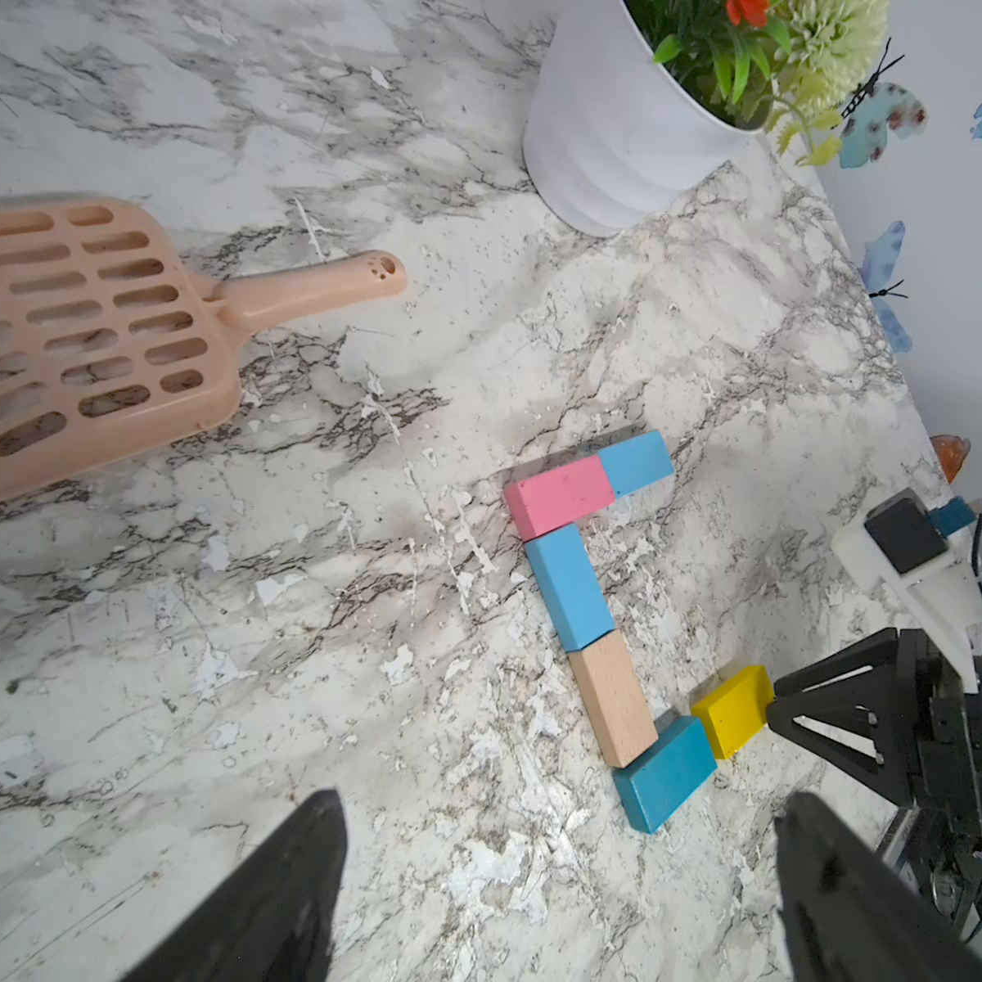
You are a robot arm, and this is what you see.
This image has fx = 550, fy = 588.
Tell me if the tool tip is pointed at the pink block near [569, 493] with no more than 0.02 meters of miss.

no

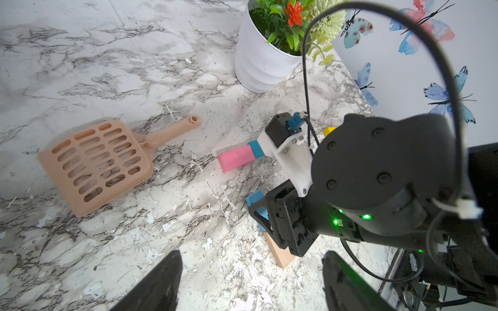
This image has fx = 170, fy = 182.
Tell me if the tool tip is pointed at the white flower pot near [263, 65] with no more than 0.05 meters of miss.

no

